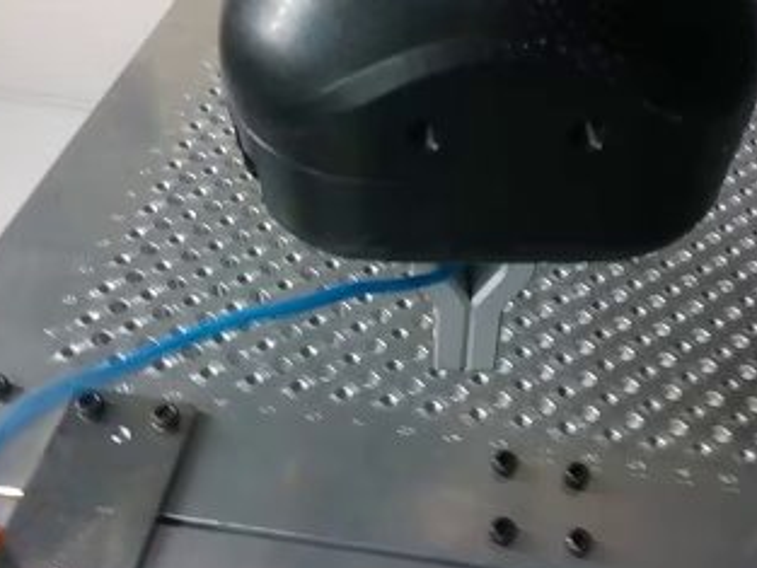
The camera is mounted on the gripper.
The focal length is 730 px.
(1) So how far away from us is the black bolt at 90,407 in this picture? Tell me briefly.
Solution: Depth: 296 mm.
